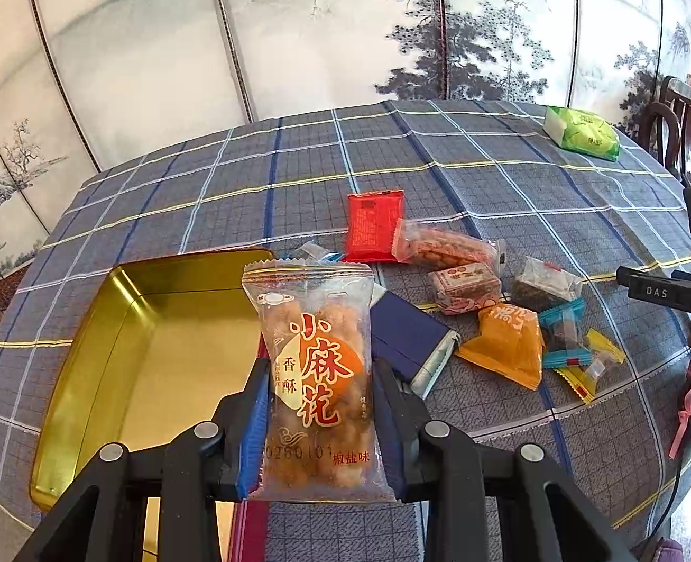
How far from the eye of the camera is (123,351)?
244mm

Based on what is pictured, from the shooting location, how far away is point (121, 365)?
0.234 meters

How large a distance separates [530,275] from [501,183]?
0.187 meters

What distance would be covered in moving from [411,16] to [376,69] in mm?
166

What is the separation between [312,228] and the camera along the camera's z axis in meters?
0.337

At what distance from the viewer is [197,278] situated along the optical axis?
27.3 centimetres

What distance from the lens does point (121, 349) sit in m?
0.245

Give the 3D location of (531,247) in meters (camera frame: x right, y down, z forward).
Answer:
(0.190, -0.034, 0.293)

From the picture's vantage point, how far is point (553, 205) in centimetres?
33.8

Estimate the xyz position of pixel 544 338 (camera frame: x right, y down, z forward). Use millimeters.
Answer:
(153, 43, 213)

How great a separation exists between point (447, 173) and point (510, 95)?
62.7 centimetres

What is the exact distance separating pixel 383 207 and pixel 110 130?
81.9cm

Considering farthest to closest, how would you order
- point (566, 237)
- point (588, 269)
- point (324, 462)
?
point (566, 237), point (588, 269), point (324, 462)

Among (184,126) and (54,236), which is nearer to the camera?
(54,236)

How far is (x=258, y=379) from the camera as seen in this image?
98 millimetres

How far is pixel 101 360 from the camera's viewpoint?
229mm

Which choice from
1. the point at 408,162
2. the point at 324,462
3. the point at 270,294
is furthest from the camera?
the point at 408,162

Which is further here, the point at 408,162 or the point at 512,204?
the point at 408,162

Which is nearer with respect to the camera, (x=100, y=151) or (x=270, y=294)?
(x=270, y=294)

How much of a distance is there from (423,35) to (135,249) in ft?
2.453

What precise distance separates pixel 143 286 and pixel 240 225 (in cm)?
13.1

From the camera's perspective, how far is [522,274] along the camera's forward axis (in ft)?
0.780

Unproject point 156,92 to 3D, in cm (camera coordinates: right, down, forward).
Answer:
(-46.1, -47.6, 61.0)
